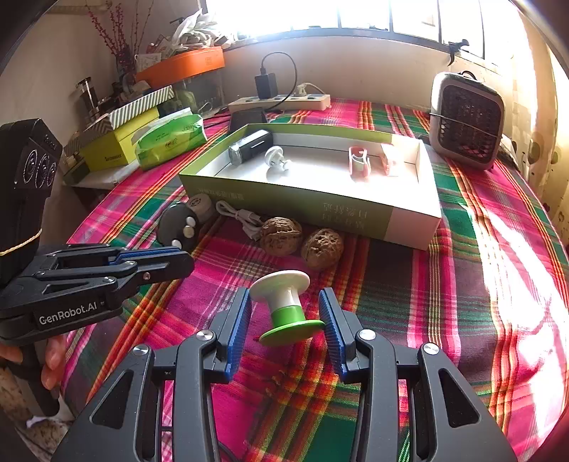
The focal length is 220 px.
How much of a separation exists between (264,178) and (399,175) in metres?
0.154

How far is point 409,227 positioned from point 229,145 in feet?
0.779

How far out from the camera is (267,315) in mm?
134

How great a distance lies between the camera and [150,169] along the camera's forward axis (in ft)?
1.085

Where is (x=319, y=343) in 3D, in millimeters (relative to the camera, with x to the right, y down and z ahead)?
(21, 61, 116)

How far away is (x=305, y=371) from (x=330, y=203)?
0.373 feet

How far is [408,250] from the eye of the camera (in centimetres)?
15.2

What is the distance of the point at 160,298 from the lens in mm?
151

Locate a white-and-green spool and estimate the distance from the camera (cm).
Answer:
(286, 307), 10.2 cm

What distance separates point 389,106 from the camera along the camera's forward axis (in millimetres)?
440

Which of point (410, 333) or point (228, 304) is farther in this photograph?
point (228, 304)

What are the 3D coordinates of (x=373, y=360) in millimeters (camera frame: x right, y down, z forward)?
(31, 42, 63)

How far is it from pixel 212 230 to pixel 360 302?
0.141 m

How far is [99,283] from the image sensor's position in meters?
0.076

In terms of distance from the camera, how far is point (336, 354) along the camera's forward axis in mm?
77

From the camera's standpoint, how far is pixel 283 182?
0.229m

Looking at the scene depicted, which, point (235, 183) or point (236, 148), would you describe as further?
point (236, 148)
